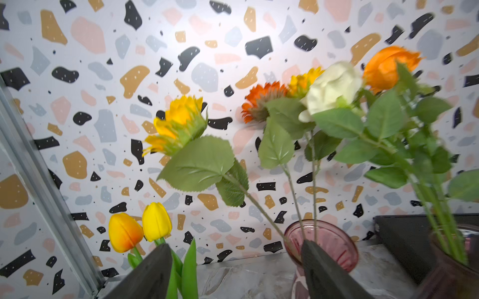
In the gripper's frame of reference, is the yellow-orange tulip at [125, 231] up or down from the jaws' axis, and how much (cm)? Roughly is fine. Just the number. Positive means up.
-7

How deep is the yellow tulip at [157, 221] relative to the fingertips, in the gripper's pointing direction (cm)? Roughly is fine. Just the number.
9

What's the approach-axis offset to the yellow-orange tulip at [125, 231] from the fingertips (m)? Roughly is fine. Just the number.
0.07

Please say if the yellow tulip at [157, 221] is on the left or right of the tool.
left

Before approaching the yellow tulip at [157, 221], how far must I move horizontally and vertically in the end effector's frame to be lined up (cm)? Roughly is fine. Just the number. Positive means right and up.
[-10, -7]

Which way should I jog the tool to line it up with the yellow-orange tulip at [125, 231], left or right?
left

